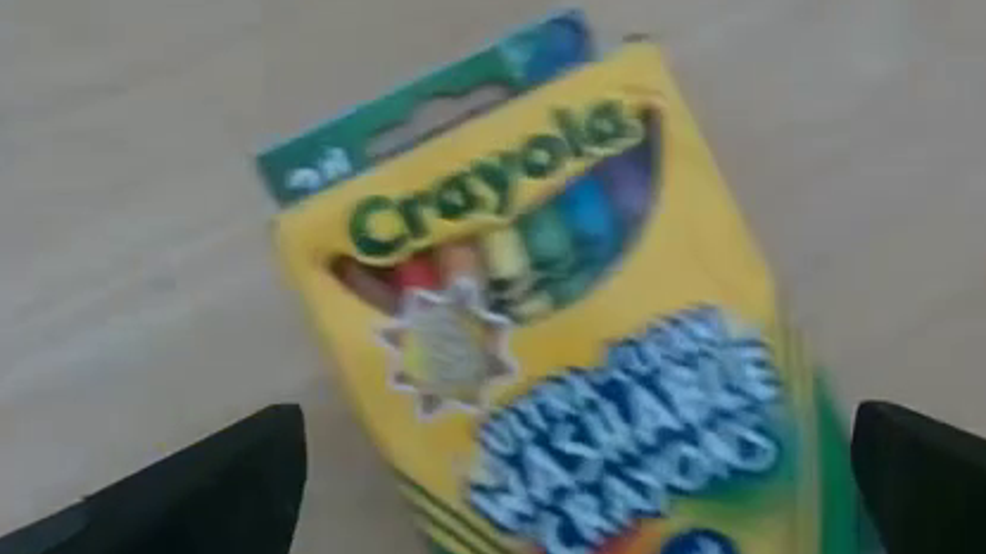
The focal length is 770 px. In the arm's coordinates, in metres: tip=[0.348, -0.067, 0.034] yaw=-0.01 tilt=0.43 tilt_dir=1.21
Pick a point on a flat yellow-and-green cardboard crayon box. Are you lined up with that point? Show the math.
Flat yellow-and-green cardboard crayon box: at (557, 336)
Spot straight below the gripper: (560, 428)
Error right in the picture ≈ -0.001 m
Error up in the picture ≈ 0.015 m
Picture right, in the arm's axes = (cos(yaw), sin(yaw)) = (cos(-0.01), sin(-0.01)) = (1.000, -0.010)
Picture up, in the arm's axes = (-sin(yaw), cos(yaw)) = (0.010, 1.000)
Move = error right × picture right + error up × picture up = -0.001 × (1.000, -0.010) + 0.015 × (0.010, 1.000) = (-0.001, 0.015) m
Target = tip + move = (0.348, -0.067) + (-0.001, 0.015) = (0.347, -0.052) m
Length of the move = √((-0.001)² + 0.015²) = 0.015 m
Lined up (within 0.02 m)? 0.015 < 0.02, so yes
